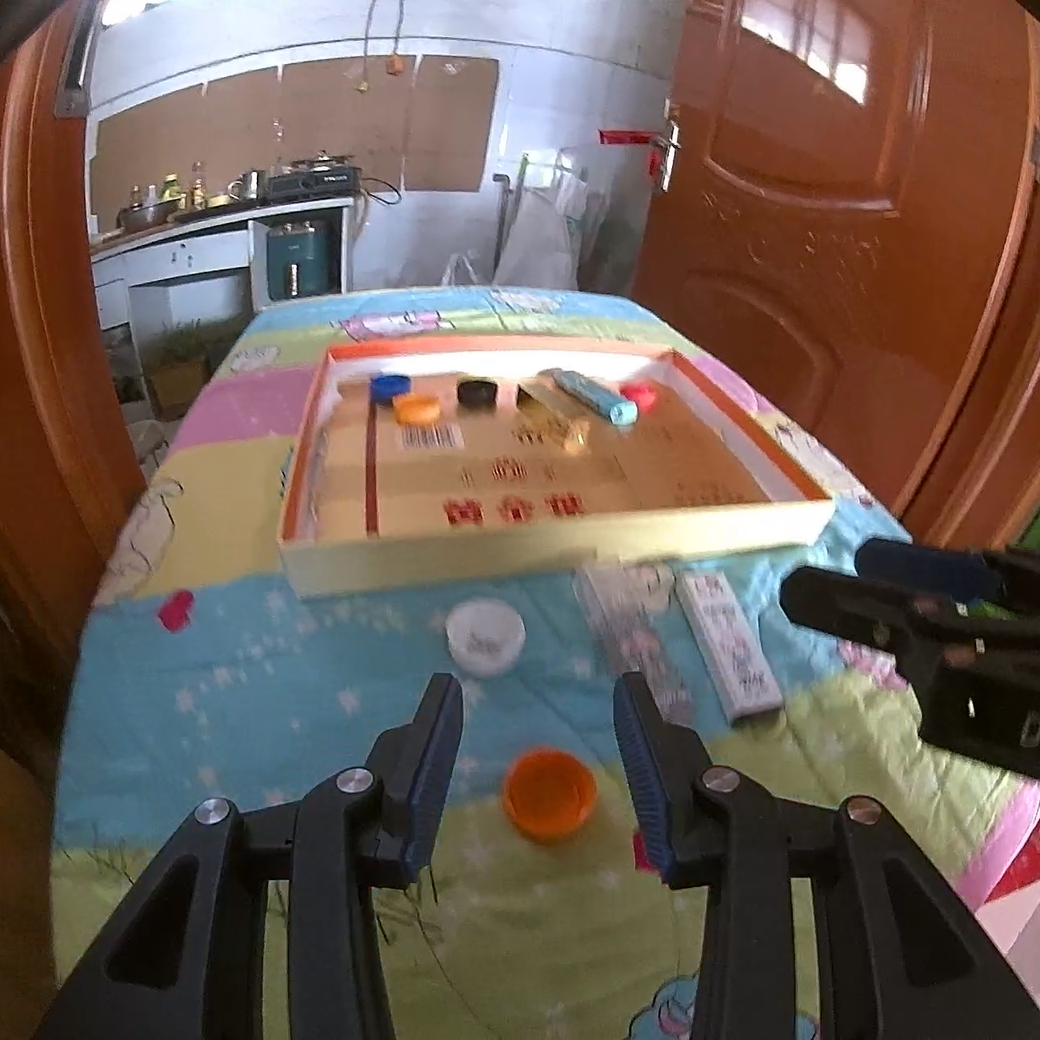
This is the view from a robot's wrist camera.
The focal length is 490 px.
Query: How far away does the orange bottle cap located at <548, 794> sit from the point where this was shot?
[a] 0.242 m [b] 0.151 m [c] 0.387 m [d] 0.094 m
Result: b
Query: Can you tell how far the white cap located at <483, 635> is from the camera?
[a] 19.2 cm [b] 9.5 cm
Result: a
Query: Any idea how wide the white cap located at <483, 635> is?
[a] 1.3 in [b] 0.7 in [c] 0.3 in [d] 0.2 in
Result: a
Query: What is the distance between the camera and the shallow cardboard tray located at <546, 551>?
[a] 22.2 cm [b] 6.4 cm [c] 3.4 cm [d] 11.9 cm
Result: a
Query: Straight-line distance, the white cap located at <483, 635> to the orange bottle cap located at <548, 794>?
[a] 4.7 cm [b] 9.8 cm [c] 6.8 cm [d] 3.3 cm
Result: c
